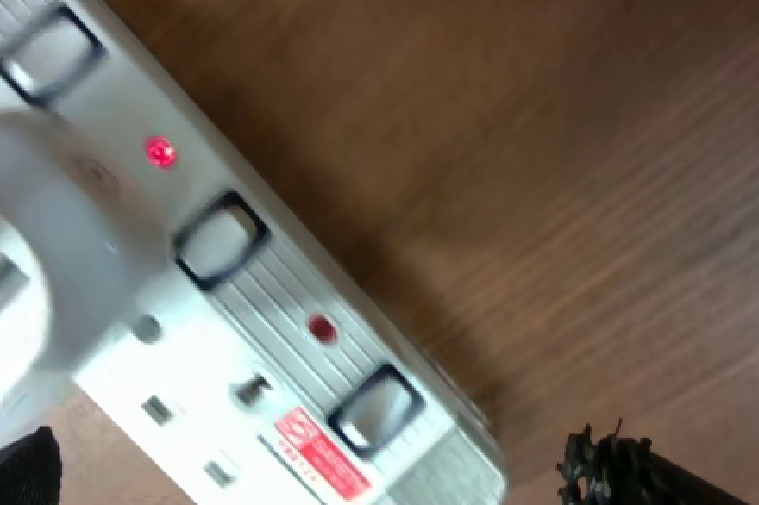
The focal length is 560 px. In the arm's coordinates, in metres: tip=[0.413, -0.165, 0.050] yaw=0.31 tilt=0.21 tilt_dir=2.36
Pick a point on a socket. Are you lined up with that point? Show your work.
Socket: pixel (216, 243)
Spot straight below the gripper: (345, 370)
Offset right in the image ~ -0.029 m
Offset up in the image ~ 0.030 m
Image right, in the arm's axes = (cos(yaw), sin(yaw)) = (cos(0.31), sin(0.31)) = (0.952, 0.305)
Image up, in the arm's axes = (-sin(yaw), cos(yaw)) = (-0.305, 0.952)
Move = offset right * image right + offset up * image up = -0.029 * (0.952, 0.305) + 0.030 * (-0.305, 0.952) = (-0.037, 0.020) m
New position = tip + move = (0.413, -0.165) + (-0.037, 0.020) = (0.376, -0.145) m
Length of the move = sqrt((-0.037)**2 + 0.020**2) = 0.042 m
Lined up (within 0.02 m)? 0.042 >= 0.02, so no
